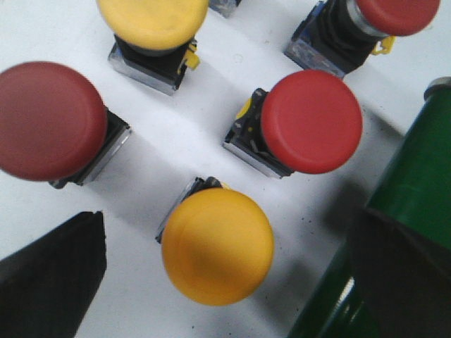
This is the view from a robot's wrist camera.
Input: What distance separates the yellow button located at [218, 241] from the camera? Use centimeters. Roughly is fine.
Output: 11 cm
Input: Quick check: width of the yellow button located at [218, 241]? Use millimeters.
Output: 38 mm
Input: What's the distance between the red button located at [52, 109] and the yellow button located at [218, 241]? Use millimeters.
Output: 67 mm
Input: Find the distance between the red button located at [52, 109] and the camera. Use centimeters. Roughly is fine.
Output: 11 cm
